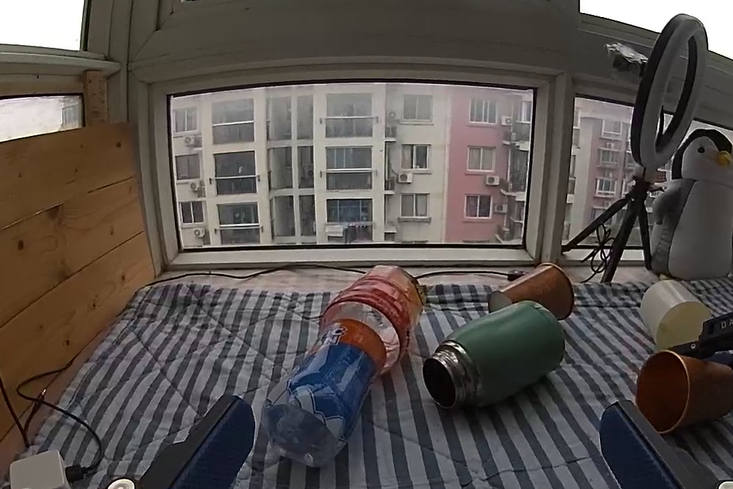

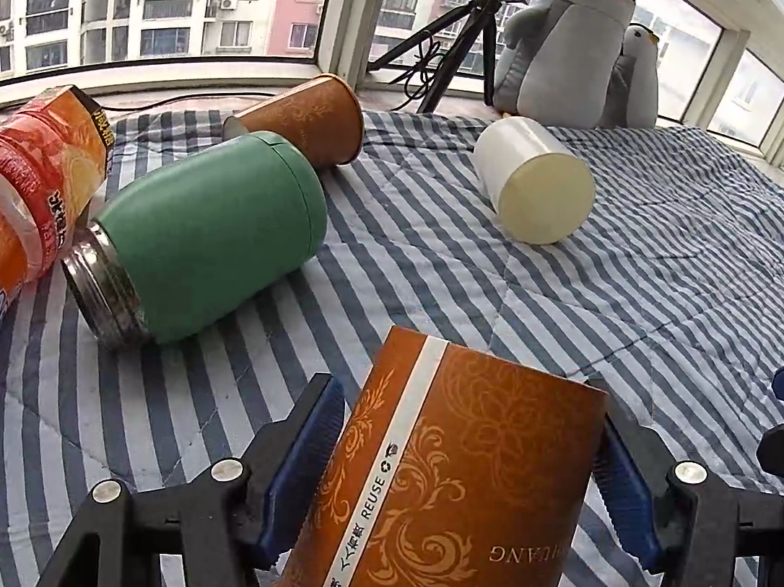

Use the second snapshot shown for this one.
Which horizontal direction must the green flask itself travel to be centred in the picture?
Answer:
right
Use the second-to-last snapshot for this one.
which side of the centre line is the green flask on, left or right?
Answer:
right
